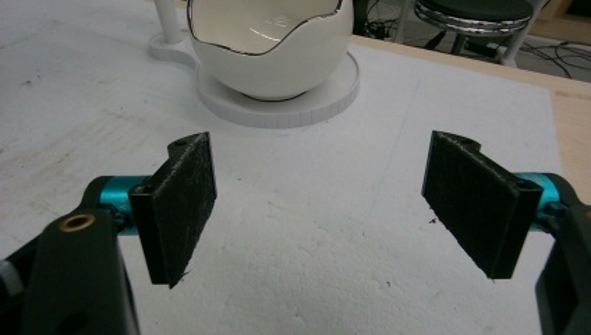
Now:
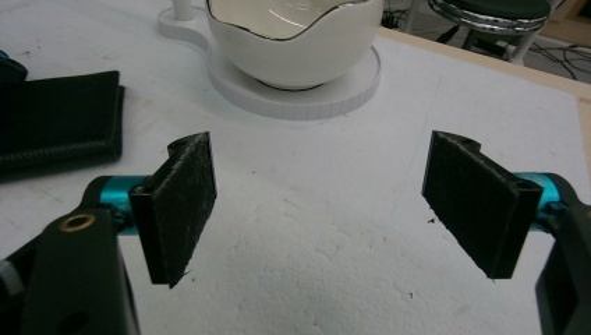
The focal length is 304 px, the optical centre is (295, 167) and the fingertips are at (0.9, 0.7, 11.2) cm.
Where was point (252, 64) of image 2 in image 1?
[235, 79]
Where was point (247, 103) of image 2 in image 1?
[233, 116]
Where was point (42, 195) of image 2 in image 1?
[42, 211]
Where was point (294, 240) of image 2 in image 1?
[277, 239]
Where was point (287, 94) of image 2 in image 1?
[270, 104]
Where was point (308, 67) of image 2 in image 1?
[286, 78]
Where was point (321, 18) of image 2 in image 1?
[292, 32]
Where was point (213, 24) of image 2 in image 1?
[196, 44]
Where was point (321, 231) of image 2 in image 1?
[303, 229]
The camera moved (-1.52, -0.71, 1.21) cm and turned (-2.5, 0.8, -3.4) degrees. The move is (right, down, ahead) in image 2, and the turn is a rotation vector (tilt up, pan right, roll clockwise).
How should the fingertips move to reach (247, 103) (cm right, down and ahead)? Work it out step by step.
In image 1: (233, 116)
Lens distortion: small
Corrected for the turn = (233, 116) rotated by (2.5, -0.8, 3.4) degrees = (232, 98)
Disparity in x = 232 − 247 = -15 px
Pixels from centre = 232 − 295 = -63 px
Depth = (focal length × move right − pixels from centre × move ahead) / disparity = (304 × (-1.52) − (-63) × 1.21) / (-15) = (-462.08 − (-76.23)) / (-15) = -385.85 / (-15) = 25.7 cm
Right of the camera = (x − centre x) × depth / focal length = (247 − 295) × 25.7 / 304 = -4.1 cm
Down from the camera = (y − centre y) × depth / focal length = (103 − 167) × 25.7 / 304 = -5.4 cm
Offset = (right, down, depth) − fingertips = (-4.1, -5.4, 25.7) − (0.9, 0.7, 11.2) = (-5.0, -6.1, 14.5) cm
Would closing now pinch that exact spot? no
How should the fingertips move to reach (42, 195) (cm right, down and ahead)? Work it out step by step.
In image 1: (42, 211)
Lens distortion: small
Corrected for the turn = (42, 211) rotated by (2.5, -0.8, 3.4) degrees = (34, 183)
Disparity in y = 183 − 195 = -12 px
Pixels from centre = 183 − 167 = 16 px
Depth = (focal length × move down − pixels from centre × move ahead) / disparity = (304 × (-0.71) − 16 × 1.21) / (-12) = (-215.84 − 19.36) / (-12) = -235.2 / (-12) = 19.6 cm
Right of the camera ≈ -16.5 cm
Down from the camera ≈ 1.9 cm
Offset = (right, down, depth) − fingertips = (-16.5, 1.9, 19.6) − (0.9, 0.7, 11.2) = (-17.4, 1.2, 8.4) cm
Would closing now pinch that exact spot? no
